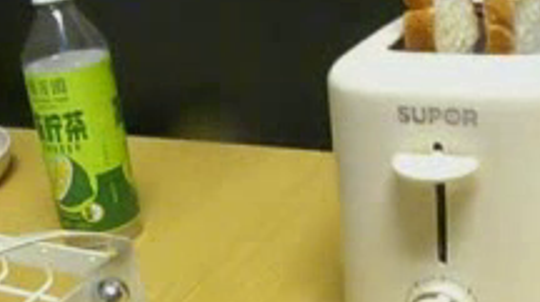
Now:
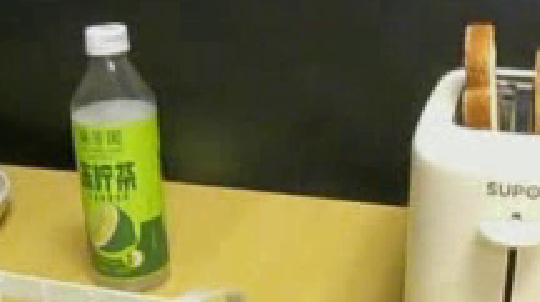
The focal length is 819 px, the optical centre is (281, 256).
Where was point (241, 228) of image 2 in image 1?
[231, 185]
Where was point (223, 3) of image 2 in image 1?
out of view
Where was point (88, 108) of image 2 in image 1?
[41, 59]
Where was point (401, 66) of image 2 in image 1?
hidden
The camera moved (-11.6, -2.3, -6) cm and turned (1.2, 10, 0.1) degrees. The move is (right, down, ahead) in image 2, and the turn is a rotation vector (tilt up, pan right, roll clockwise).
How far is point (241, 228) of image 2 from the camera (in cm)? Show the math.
In image 1: (231, 185)
Lens distortion: too large to triangulate
Depth ≈ 70.2 cm
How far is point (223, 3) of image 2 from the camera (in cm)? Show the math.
In image 1: out of view, so can't triangulate
Depth ≈ 73.6 cm
